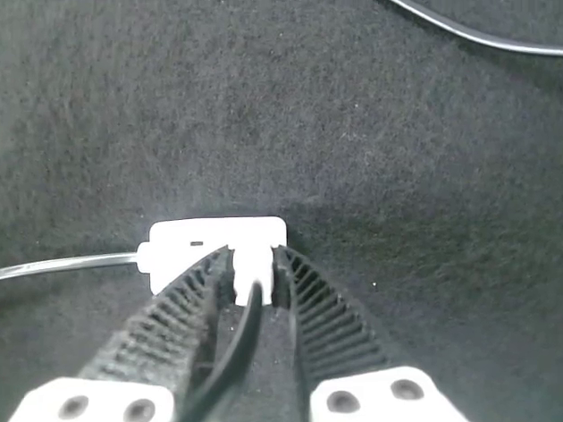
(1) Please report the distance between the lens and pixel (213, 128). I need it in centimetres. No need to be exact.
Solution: 16
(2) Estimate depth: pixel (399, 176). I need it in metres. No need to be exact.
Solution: 0.15
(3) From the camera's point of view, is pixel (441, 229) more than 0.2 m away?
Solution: no
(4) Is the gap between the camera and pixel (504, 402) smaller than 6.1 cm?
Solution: no
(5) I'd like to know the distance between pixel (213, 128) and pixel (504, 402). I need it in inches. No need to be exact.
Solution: 6
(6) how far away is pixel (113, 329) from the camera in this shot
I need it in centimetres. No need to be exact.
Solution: 16
